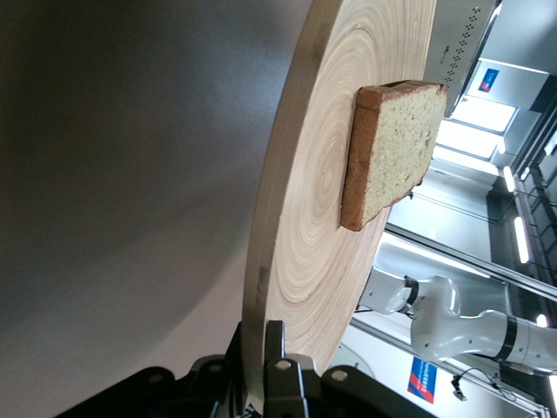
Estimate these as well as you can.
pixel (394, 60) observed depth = 0.205 meters.
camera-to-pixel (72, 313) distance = 0.195 meters.
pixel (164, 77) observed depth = 0.194 meters.
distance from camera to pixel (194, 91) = 0.221 meters.
